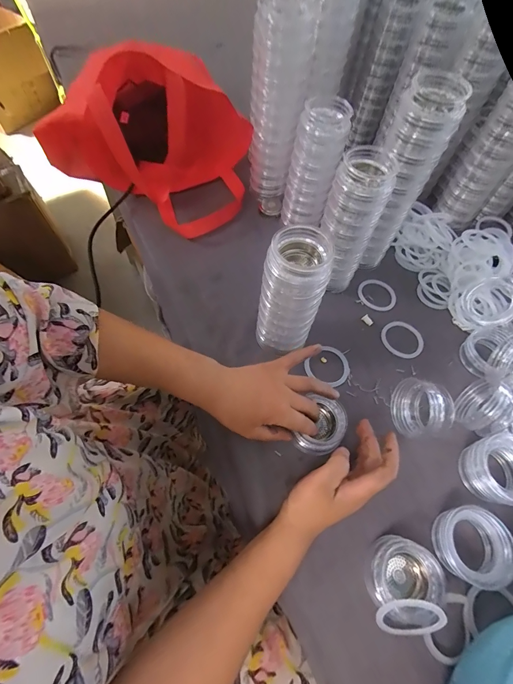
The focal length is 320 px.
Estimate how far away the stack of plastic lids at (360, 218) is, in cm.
43.6
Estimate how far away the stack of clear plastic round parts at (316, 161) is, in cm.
47.3
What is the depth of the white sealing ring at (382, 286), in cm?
49.8
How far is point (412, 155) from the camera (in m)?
0.394
